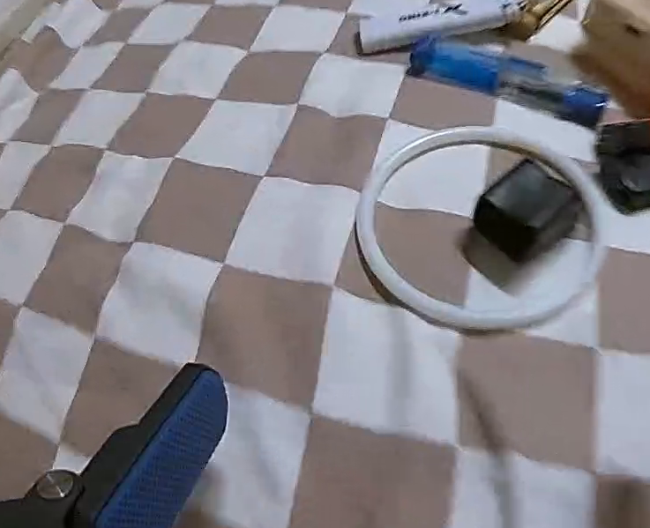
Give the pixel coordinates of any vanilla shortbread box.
I don't see any vanilla shortbread box in this image.
Can you see the small black box? Reply YES or NO.
YES
